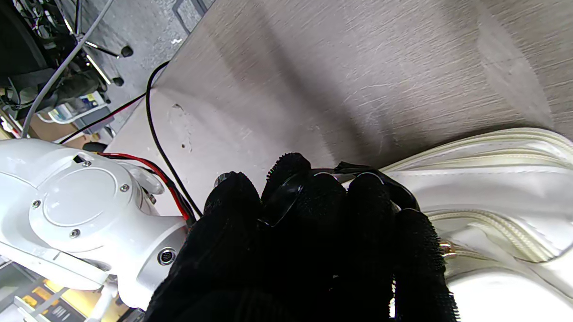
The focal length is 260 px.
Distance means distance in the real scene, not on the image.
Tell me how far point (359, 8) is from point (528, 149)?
0.130 metres

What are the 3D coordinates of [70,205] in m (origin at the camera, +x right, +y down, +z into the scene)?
(-0.193, 0.039, 0.225)

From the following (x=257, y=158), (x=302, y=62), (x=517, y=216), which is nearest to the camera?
(x=517, y=216)

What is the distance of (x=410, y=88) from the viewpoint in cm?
18.4

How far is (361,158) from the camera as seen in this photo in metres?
0.243

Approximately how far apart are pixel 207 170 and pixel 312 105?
25.8cm

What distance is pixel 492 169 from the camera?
0.156m

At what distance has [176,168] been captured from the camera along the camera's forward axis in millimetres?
502

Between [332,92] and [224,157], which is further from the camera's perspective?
[224,157]

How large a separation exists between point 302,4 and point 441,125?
0.131 metres

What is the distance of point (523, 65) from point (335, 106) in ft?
0.392

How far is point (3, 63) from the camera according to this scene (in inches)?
31.21

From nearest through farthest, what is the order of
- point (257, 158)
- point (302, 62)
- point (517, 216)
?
point (517, 216), point (302, 62), point (257, 158)

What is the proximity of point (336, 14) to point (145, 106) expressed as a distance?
330 millimetres

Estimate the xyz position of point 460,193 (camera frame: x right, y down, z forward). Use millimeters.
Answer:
(110, 20, 166)

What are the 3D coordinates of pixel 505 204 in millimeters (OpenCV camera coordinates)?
(126, 25, 152)

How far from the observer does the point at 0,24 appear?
0.779 m

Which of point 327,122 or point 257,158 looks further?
point 257,158

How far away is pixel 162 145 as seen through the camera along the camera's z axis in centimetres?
46.9

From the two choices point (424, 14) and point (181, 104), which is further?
point (181, 104)

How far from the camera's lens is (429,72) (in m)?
0.172

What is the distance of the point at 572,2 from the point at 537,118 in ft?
0.197

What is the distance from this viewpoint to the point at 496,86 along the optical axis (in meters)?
0.156
